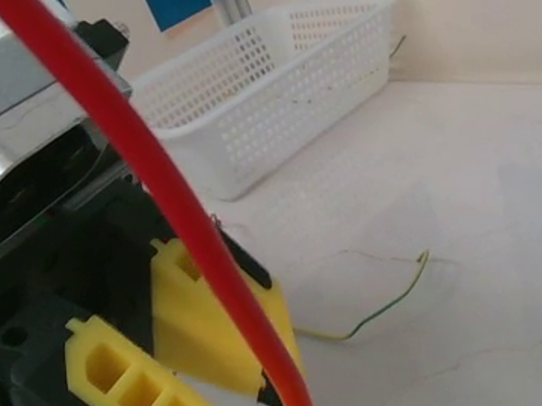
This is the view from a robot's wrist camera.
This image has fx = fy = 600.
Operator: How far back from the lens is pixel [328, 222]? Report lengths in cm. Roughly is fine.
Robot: approximately 52 centimetres
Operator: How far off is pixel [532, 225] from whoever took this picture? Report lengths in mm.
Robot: approximately 413 millimetres
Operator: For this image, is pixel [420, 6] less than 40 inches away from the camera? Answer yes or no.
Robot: yes
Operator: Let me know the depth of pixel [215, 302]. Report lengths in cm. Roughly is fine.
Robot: approximately 17 centimetres
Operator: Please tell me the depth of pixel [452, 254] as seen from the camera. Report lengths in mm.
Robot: approximately 420 millimetres
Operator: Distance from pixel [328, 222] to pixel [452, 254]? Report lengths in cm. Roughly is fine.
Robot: approximately 13 centimetres
